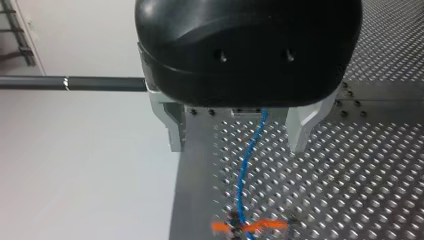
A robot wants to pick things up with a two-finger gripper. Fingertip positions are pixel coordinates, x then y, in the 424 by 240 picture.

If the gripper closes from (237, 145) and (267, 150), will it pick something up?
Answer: Yes

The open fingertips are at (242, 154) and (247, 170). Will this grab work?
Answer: No

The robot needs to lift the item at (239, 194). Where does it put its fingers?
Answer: [[234, 160], [256, 164]]

